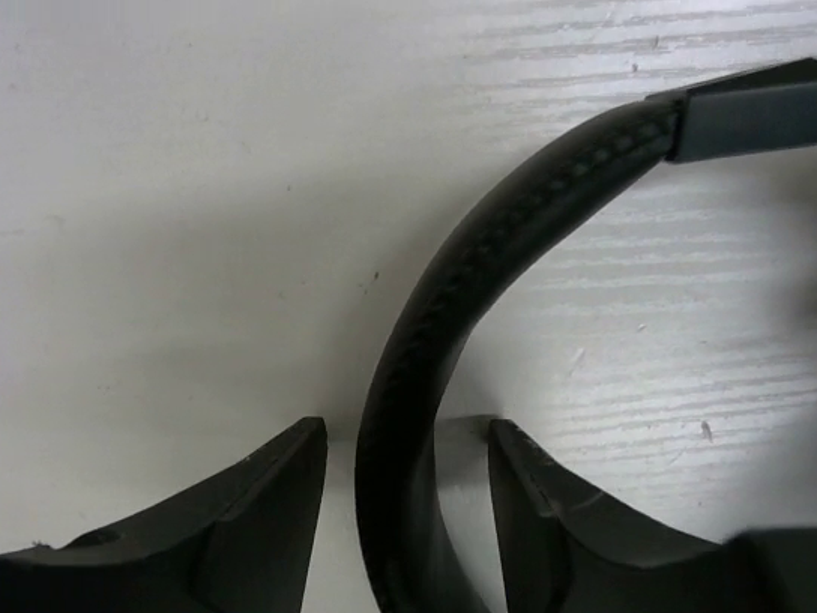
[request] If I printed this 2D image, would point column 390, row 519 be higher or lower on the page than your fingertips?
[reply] Lower
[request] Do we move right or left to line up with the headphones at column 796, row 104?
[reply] Right
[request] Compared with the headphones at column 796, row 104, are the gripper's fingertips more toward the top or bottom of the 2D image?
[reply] Bottom
